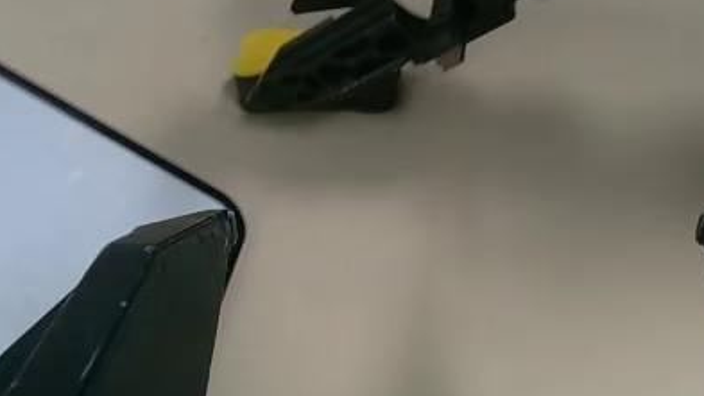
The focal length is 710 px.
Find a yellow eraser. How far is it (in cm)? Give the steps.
Location: (258, 47)
Edges: (233, 76), (280, 26)
Size in pixels = √((280 − 233)² + (76 − 26)²) = 69 px
Actual size ≈ 2.9 cm
Distance = focal length × actual size / size in pixels = 710 × 2.9 / 69 = 29.8 cm
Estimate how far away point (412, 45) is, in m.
0.257
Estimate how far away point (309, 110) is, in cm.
29.3
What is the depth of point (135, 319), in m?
0.067
